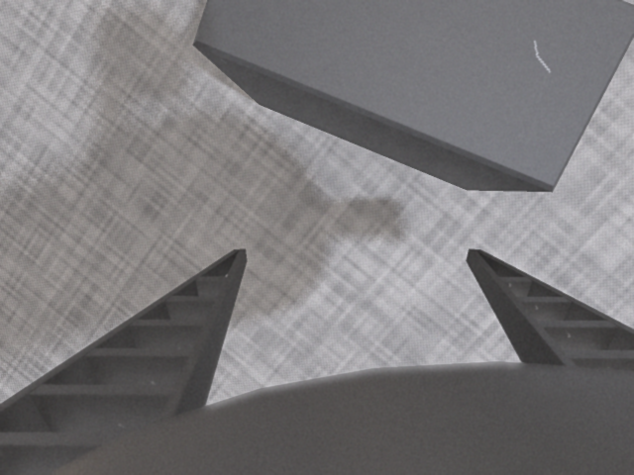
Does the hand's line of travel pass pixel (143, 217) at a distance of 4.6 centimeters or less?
no
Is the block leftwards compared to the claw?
no
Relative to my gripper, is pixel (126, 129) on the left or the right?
left
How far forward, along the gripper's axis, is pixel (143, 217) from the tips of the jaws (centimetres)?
5.5 centimeters
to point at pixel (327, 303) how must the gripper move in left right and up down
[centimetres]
left: 0.8 centimeters, then down: 4.7 centimeters
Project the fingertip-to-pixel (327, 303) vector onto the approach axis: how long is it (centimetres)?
3.5 centimeters
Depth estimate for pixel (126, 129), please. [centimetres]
15.8 centimeters
